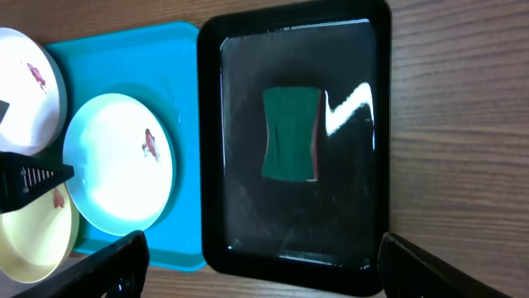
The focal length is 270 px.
Keeping the green sponge where it is, which way must the white plate near x=120, y=185 be moved to reach it, right or left? Format: JSON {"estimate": "right"}
I need to know whether the green sponge is narrow enough for fingers that open to 20 millimeters. Is it? Format: JSON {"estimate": false}
On screen, must the green sponge move down or up to reach the white plate near x=120, y=185? Format: JSON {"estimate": "down"}
